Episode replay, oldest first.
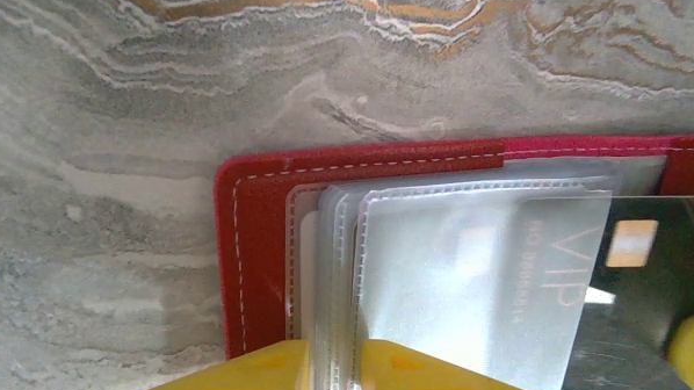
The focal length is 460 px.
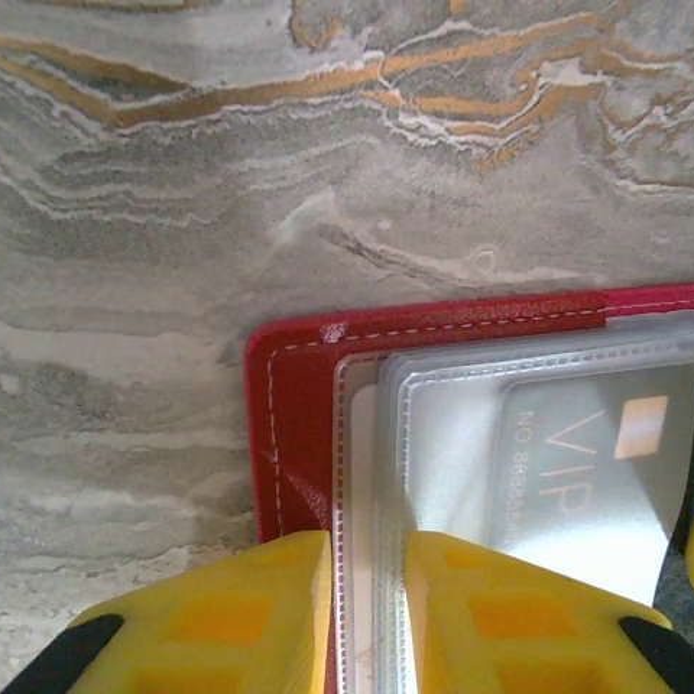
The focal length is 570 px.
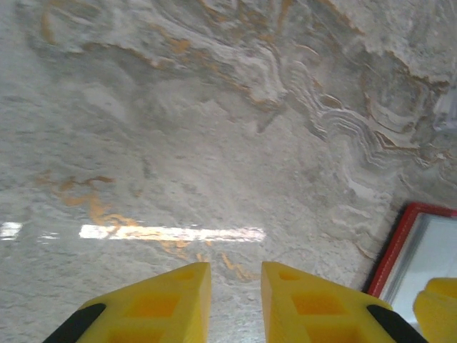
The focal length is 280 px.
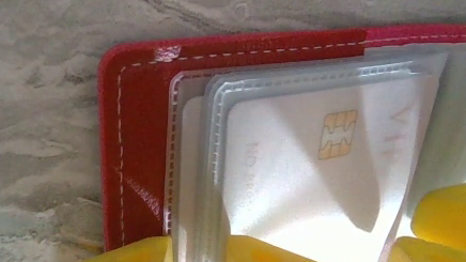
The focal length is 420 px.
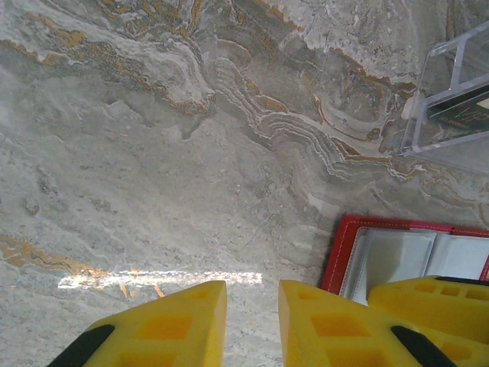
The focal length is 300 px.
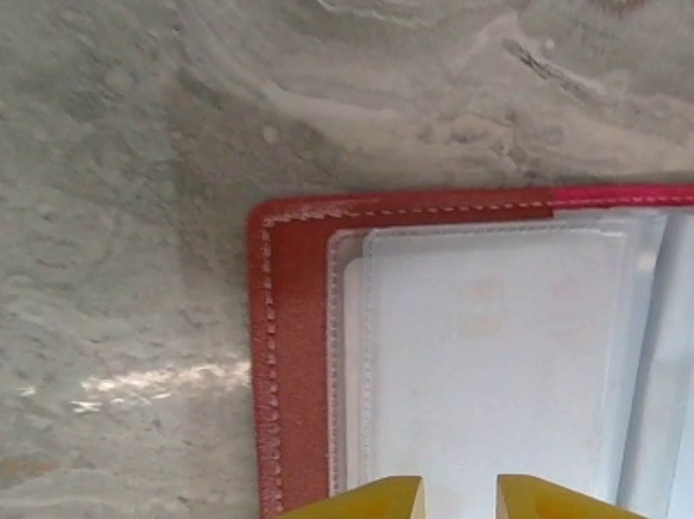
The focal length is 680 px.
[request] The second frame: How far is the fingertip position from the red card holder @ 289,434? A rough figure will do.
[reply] 26mm
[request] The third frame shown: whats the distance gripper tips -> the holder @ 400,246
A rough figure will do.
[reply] 164mm
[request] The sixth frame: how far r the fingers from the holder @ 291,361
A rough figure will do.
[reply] 46mm
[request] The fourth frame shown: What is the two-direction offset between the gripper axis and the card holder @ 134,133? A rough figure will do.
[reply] 12mm to the left; 32mm up
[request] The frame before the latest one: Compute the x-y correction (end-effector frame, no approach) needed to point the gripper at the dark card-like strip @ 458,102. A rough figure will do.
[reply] 108mm to the right; 43mm up
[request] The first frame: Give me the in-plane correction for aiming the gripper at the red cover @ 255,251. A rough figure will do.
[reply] 15mm to the left; 26mm up
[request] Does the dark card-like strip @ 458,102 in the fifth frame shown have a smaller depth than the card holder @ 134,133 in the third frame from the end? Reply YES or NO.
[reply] NO
